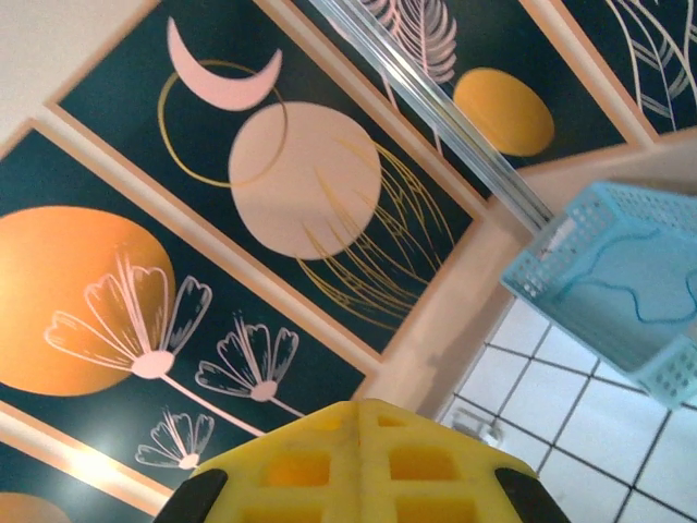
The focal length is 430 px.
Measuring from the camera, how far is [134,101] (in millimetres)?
598

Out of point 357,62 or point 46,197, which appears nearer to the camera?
point 46,197

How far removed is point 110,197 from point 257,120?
9.44 inches

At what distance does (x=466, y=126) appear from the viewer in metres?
0.759

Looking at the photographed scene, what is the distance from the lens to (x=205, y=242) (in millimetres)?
641

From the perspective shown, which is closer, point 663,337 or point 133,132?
point 663,337

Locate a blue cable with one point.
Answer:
[630,286]

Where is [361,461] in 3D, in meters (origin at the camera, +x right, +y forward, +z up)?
(0.002, 0.066, -0.030)

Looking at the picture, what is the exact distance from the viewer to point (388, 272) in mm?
750

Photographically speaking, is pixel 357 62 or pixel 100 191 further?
pixel 357 62

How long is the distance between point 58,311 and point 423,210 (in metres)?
0.582

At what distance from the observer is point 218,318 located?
0.651m

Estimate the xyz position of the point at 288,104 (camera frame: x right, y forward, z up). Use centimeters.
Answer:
(-9.5, 67.6, 25.5)

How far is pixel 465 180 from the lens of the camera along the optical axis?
0.797 meters

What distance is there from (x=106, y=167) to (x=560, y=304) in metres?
0.685

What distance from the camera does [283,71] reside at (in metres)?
0.671

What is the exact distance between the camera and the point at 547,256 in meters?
0.664

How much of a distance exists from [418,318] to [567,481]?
1.152 feet
